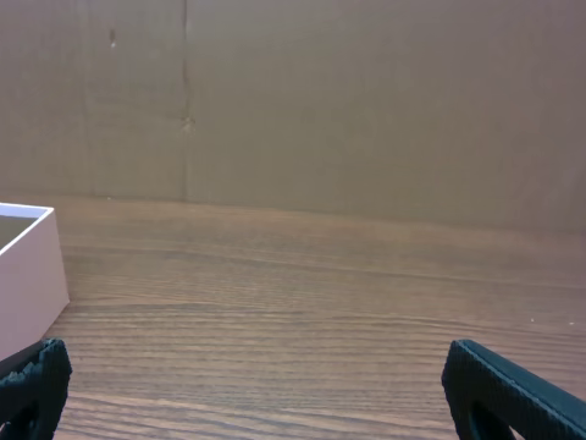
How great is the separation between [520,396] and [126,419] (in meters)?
0.278

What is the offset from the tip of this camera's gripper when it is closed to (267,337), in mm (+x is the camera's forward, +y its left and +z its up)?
(275, 14, -75)

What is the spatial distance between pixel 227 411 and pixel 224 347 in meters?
0.066

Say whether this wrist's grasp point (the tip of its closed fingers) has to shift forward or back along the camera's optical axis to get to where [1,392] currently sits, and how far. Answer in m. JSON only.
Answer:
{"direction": "back", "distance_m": 0.028}

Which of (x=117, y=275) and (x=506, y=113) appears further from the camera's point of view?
(x=506, y=113)

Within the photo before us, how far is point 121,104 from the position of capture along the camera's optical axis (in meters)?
0.547

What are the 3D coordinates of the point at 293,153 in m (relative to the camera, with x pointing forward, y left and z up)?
(0.600, 0.001, 0.100)

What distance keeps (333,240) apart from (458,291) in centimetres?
16.7

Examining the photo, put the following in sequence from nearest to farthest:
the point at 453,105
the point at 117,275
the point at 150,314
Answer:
the point at 150,314
the point at 117,275
the point at 453,105

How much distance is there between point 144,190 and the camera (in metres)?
0.609

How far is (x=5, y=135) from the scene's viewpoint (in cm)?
55.2

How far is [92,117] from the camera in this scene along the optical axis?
55.3 centimetres

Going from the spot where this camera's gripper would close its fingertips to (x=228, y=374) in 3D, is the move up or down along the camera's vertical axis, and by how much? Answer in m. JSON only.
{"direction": "down", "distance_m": 0.093}

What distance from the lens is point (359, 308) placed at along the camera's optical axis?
0.430 meters

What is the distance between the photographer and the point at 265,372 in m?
0.332

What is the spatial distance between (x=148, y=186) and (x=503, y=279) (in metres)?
0.513

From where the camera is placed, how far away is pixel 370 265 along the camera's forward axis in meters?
0.513

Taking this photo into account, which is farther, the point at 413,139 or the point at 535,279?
the point at 413,139

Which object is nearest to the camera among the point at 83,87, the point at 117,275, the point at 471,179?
the point at 117,275

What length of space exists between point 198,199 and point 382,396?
1.344 ft

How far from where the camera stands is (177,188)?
2.008 feet

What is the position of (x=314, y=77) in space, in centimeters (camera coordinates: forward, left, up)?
(55.3, -2.8, 19.7)

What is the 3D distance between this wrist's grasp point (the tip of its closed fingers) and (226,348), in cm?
27.1

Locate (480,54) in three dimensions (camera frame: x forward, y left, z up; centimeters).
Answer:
(55.7, -25.0, 22.2)

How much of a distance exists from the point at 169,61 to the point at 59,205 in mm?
268

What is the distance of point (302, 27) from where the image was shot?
52.4 centimetres
